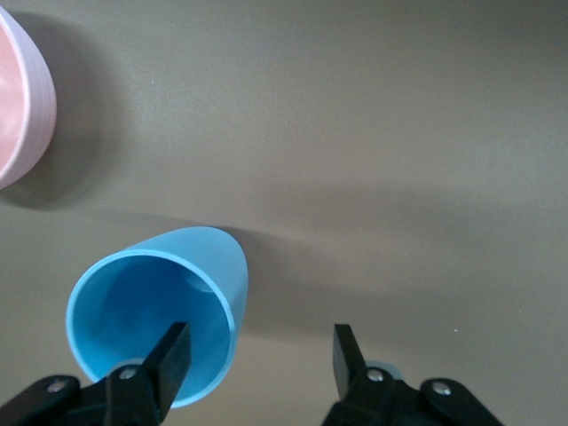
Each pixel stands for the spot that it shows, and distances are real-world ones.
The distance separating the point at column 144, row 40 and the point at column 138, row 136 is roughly 65 mm.
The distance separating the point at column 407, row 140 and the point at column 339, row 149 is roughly 48 mm.
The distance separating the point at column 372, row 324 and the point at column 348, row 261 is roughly 55 mm.
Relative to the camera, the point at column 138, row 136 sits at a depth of 245 mm.
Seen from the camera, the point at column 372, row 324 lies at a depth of 265 mm.
